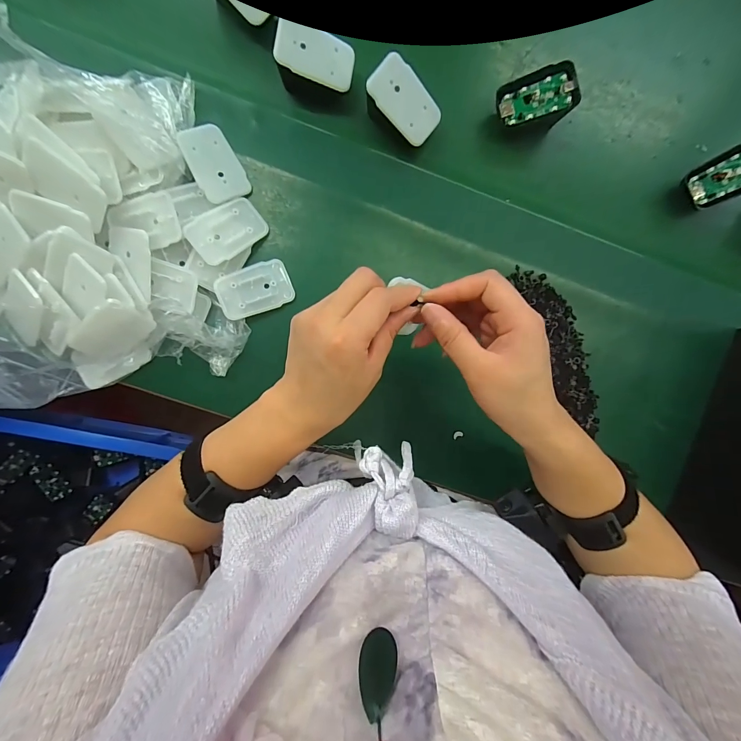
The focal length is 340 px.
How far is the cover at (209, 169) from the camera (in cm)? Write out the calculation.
Endpoints: (195, 126), (231, 199)
Actual span ≈ 7.5 cm
Span in the image = sqrt((231 - 195)^2 + (199 - 126)^2) = 81 px
Depth = focal length * actual span / span in the image = 340 * 7.5 / 81 = 31.5 cm
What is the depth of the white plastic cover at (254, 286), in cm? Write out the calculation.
Endpoints: (219, 303), (289, 277)
Actual span ≈ 7.3 cm
Span in the image = sqrt((289 - 219)^2 + (303 - 277)^2) = 75 px
Depth = focal length * actual span / span in the image = 340 * 7.3 / 75 = 33.1 cm
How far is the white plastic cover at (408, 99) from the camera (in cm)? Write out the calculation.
Endpoints: (376, 67), (433, 131)
Actual span ≈ 7.7 cm
Span in the image = sqrt((433 - 376)^2 + (131 - 67)^2) = 86 px
Depth = focal length * actual span / span in the image = 340 * 7.7 / 86 = 30.4 cm
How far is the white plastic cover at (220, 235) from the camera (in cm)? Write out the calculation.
Endpoints: (194, 249), (255, 209)
Actual span ≈ 6.9 cm
Span in the image = sqrt((255 - 194)^2 + (249 - 209)^2) = 73 px
Depth = focal length * actual span / span in the image = 340 * 6.9 / 73 = 32.1 cm
